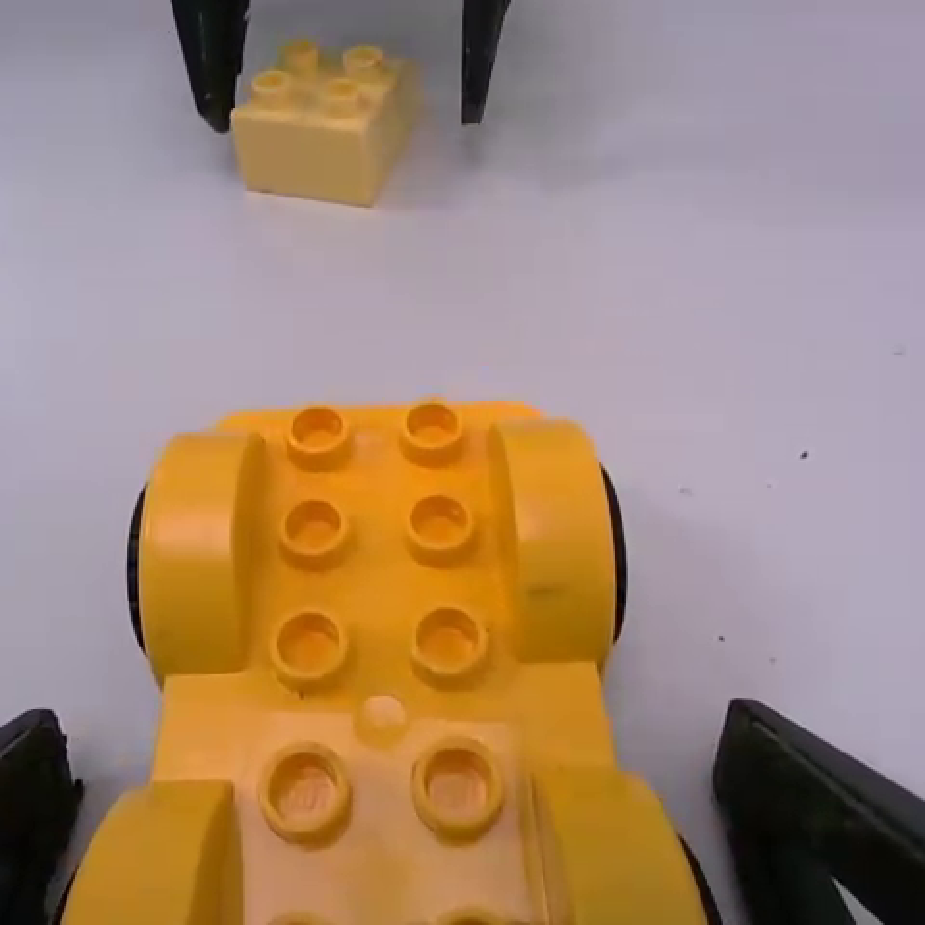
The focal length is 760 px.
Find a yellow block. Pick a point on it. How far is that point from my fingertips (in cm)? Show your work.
Where the fingertips would meet: at (393, 748), depth ≈ 9.5 cm
Yellow block: at (322, 124), depth ≈ 16.6 cm
Ahead = object depth − fingertip depth = 16.6 − 9.5 = 7.1 cm
Right of the fingertips ≈ -1.5 cm
Down from the fingertips ≈ -11.1 cm
Total distance = √(ahead² + right² + down²) = √(7.1² + (-1.5)² + (-11.1)²) = 13.3 cm
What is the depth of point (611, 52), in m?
0.221
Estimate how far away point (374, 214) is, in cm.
17.9
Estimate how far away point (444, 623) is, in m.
0.090
